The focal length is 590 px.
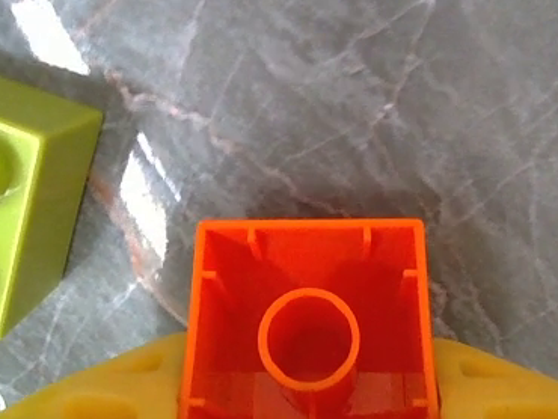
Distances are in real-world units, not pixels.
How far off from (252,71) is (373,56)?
0.060 feet

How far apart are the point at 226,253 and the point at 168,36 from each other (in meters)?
0.034

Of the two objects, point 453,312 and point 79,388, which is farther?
point 453,312

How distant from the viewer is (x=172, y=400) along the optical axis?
0.245 feet

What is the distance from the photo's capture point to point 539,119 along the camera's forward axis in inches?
3.37

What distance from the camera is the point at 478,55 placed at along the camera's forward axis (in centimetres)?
8.4

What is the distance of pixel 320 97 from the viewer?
0.290 ft

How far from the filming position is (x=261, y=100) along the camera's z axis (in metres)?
0.090

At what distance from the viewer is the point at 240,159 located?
93 millimetres

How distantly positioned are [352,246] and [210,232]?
20mm

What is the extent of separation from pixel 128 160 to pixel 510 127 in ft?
0.197

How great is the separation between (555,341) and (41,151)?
8.4 centimetres

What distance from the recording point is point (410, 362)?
8.0 cm

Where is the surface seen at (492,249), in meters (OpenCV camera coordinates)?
(0.034, 0.006, 0.093)

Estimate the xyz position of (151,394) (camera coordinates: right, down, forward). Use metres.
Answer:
(-0.015, 0.022, 0.075)

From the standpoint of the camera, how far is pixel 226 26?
8.7 cm

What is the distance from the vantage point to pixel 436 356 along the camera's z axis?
0.085 metres

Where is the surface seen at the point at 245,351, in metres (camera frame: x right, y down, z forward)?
(-0.005, 0.020, 0.089)
